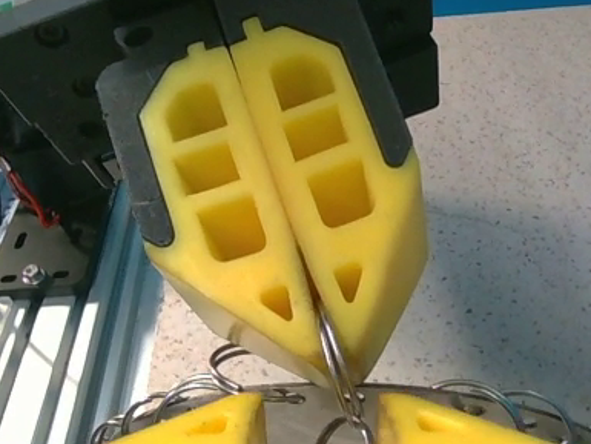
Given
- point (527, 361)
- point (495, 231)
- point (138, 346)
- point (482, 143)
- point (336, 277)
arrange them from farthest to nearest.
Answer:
point (482, 143) > point (495, 231) > point (138, 346) > point (527, 361) > point (336, 277)

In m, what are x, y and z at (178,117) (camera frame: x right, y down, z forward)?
(-0.023, -0.020, 0.118)

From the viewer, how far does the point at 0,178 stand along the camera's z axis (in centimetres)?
47.5

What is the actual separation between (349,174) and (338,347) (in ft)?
0.10

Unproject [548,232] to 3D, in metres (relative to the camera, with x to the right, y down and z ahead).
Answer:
(0.171, 0.007, 0.400)

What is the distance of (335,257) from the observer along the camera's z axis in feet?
0.34

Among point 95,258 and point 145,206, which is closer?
point 145,206

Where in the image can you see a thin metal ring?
(341, 369)

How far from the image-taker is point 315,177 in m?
0.11

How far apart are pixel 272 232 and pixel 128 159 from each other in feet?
0.10

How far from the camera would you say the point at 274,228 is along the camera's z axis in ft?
0.35

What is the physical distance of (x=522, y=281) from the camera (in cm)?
37.3

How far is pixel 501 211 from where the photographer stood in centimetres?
41.8

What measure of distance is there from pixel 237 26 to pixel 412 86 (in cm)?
6.4

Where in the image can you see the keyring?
[516,414]

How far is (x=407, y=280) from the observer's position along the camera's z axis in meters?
0.11

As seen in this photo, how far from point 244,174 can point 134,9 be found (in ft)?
0.16

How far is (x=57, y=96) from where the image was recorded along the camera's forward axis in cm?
13.8

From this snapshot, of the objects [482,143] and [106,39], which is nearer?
[106,39]
